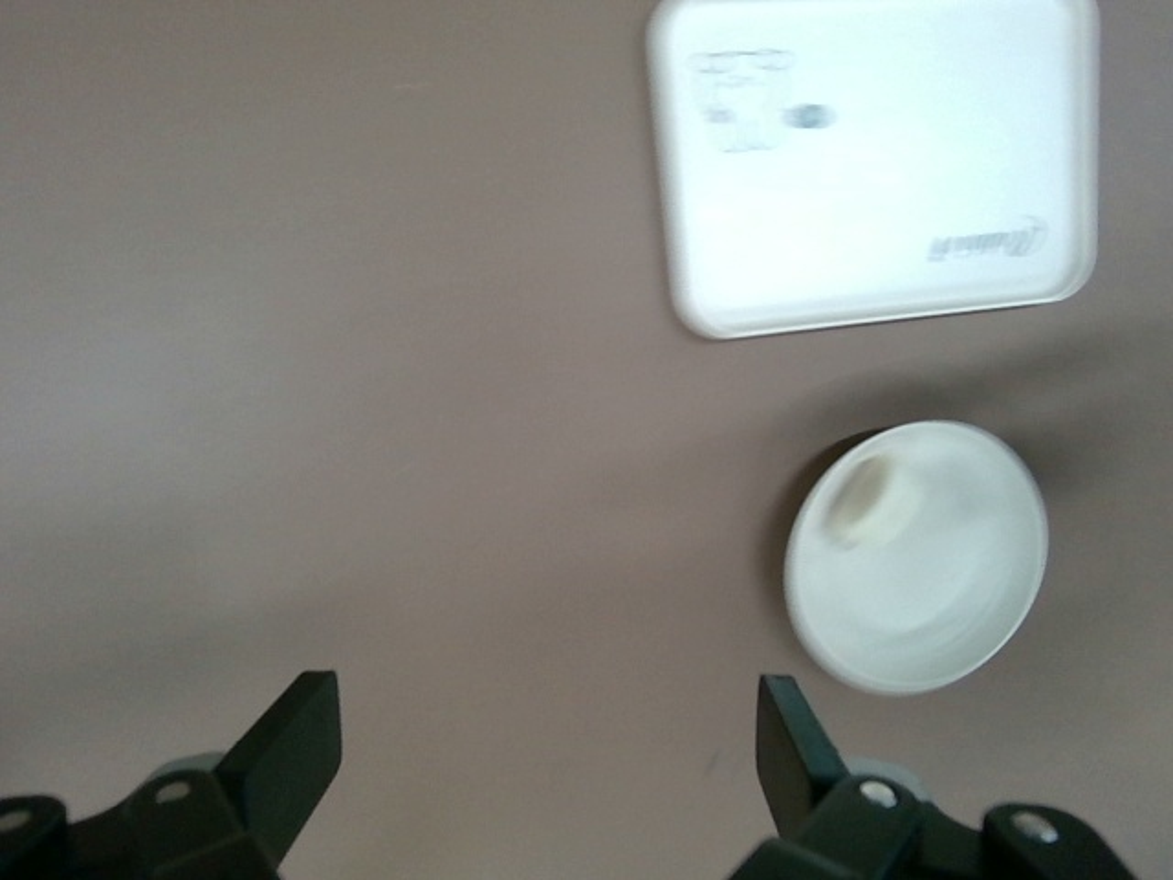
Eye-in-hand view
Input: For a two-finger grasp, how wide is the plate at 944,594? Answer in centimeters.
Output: 20.5 cm or so.
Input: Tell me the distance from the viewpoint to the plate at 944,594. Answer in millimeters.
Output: Close to 539 mm.
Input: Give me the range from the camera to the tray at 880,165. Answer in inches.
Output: 19.2 in, roughly.
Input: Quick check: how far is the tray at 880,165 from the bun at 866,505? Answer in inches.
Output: Just about 9.4 in.
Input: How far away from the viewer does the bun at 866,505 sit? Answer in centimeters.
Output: I'd say 52.0 cm.
